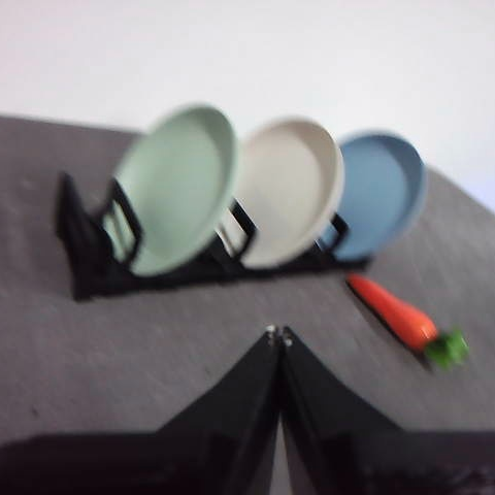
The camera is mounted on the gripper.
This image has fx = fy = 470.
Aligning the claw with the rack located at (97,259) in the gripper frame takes 189 millimetres to the left and 111 millimetres down.
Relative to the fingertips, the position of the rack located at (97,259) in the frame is higher.
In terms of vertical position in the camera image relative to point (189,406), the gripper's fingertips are further up.
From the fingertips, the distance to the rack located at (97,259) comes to 404 millimetres.
